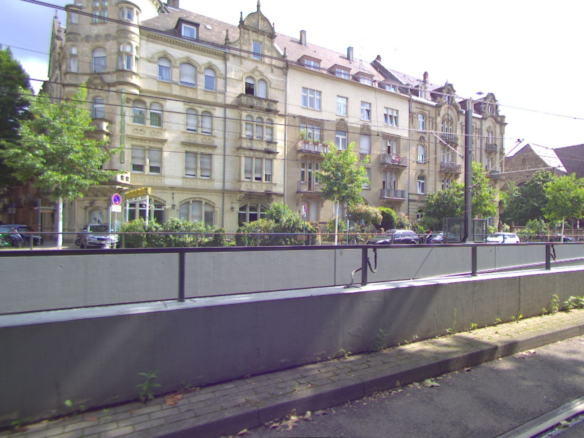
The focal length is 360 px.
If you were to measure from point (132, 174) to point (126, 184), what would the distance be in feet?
3.03

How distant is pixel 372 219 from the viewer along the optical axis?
105ft

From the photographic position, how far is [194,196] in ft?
97.7

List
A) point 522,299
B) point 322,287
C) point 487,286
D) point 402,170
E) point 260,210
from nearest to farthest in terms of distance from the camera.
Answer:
point 487,286, point 522,299, point 322,287, point 260,210, point 402,170

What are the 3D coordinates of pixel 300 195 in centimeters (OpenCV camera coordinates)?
(89, -216, 3452)

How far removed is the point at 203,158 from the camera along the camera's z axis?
30303mm

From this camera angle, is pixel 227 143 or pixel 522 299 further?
pixel 227 143

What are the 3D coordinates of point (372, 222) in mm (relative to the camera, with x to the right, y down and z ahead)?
(8158, 336, 35932)

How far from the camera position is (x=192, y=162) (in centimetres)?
2988

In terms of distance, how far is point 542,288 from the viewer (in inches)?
220

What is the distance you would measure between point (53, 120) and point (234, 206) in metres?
16.3

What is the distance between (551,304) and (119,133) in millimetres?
28379

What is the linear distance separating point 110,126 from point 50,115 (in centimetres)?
1109

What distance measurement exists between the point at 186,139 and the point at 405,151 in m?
24.7

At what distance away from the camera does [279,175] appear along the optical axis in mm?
33275

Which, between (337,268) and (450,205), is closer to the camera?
(337,268)

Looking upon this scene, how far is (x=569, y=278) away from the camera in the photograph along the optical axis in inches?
238

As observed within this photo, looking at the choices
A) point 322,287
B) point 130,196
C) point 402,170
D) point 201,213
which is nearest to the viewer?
point 322,287

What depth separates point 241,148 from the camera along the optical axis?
30.7 m

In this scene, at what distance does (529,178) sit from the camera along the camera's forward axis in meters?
63.1

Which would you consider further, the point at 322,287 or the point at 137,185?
the point at 137,185

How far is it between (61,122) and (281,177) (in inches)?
719

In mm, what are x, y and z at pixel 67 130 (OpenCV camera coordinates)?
(-11099, -4240, 18403)
